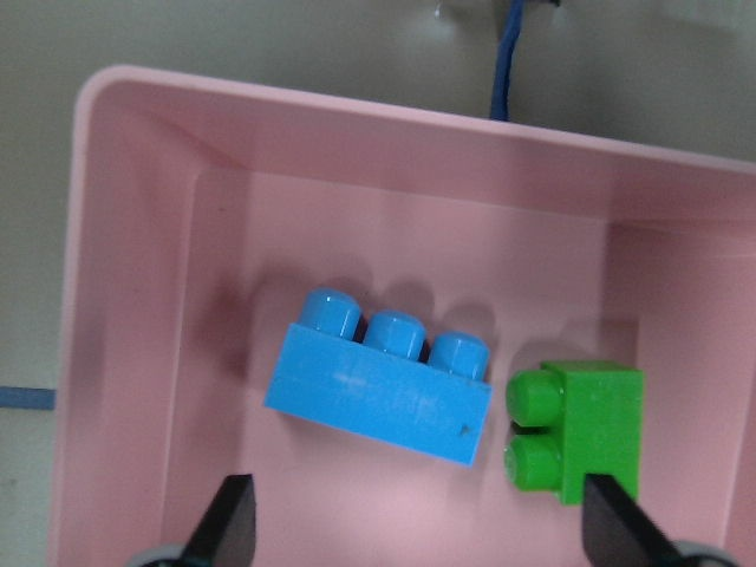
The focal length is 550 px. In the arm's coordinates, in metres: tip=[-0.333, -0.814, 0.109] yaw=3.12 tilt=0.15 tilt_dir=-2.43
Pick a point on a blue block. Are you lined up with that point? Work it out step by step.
Blue block: at (369, 389)
Spot straight below the gripper: (391, 414)
Gap right in the image ≈ -0.009 m
Gap up in the image ≈ 0.012 m
Image right, in the arm's axes = (cos(yaw), sin(yaw)) = (cos(3.12), sin(3.12)) = (-1.000, 0.022)
Image up, in the arm's axes = (-sin(yaw), cos(yaw)) = (-0.022, -1.000)
Move = gap right · image right + gap up · image up = -0.009 · (-1.000, 0.022) + 0.012 · (-0.022, -1.000) = (0.009, -0.012) m
New position = tip + move = (-0.333, -0.814) + (0.009, -0.012) = (-0.324, -0.826) m
Distance to move = √(0.009² + (-0.012)²) = 0.015 m
Lined up (within 0.02 m)? 0.015 < 0.02, so yes
